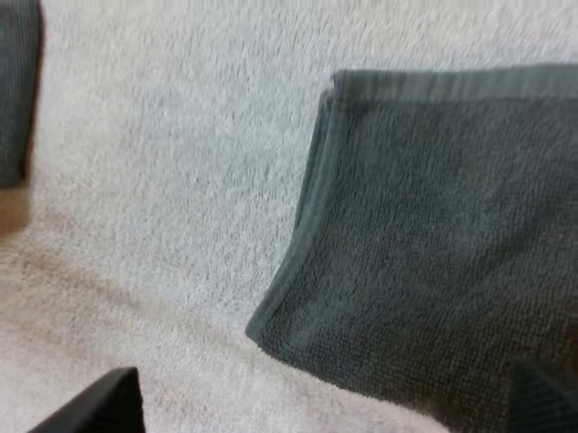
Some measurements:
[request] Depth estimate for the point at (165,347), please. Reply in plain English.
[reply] The point at (165,347) has a depth from the camera of 31.8 cm.
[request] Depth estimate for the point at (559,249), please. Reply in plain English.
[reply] The point at (559,249) has a depth from the camera of 21.7 cm.
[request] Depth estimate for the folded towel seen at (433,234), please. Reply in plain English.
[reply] The folded towel seen at (433,234) has a depth from the camera of 24.2 cm.
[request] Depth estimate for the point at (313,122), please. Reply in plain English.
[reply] The point at (313,122) has a depth from the camera of 28.1 cm.
